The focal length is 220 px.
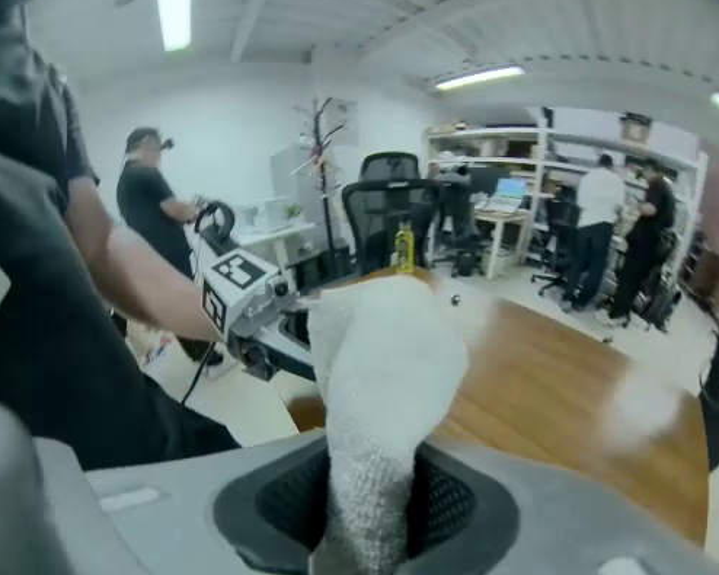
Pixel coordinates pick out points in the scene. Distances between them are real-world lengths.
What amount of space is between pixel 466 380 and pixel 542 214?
339.1cm

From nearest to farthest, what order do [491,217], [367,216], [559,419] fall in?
[559,419] < [367,216] < [491,217]

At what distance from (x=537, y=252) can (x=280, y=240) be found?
3281 millimetres

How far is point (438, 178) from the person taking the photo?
2.155 meters

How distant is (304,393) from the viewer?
1.132 feet

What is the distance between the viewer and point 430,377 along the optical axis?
0.224ft

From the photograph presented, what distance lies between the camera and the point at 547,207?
1.763 m

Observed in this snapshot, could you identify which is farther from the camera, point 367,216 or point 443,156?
point 443,156

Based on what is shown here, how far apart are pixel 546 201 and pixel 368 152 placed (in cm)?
226.5

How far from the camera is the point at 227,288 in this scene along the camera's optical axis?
0.721 ft

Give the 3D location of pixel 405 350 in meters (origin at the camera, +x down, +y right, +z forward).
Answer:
(0.021, 0.015, 0.070)

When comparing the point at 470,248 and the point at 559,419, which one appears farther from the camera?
the point at 470,248

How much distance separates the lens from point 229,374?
5.179ft

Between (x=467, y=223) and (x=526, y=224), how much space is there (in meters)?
1.047

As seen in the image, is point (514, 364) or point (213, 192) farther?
point (213, 192)

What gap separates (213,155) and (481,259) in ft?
10.735

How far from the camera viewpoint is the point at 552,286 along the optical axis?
189.3 cm

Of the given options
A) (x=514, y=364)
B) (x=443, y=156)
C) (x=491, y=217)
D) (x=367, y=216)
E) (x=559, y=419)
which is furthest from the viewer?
(x=443, y=156)

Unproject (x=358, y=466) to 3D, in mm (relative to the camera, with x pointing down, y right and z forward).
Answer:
(62, -1, 61)

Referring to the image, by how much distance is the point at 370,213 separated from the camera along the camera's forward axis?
1109 millimetres

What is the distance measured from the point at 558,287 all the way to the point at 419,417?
2.998 metres

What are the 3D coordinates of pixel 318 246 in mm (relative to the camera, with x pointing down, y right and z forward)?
(-417, -420, 2230)

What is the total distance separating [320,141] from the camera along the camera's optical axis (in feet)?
5.119
